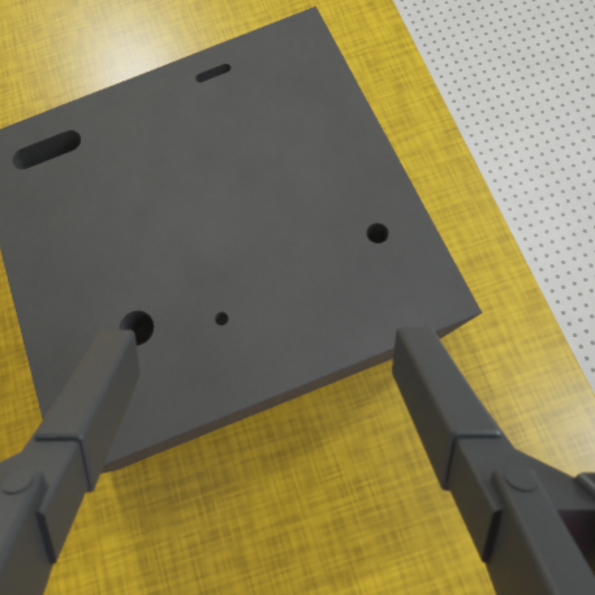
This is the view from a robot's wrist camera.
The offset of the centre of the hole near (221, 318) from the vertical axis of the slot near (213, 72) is 144 mm.
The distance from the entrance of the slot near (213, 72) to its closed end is 6 mm.
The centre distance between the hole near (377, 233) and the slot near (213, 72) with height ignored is 133 mm.
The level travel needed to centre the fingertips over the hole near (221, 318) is 42 mm.
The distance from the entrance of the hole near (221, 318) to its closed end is 5 mm.
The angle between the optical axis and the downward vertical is 15°.
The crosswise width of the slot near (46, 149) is 14 mm.
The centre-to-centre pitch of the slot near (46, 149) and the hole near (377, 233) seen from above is 189 mm.
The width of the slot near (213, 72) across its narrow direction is 6 mm.
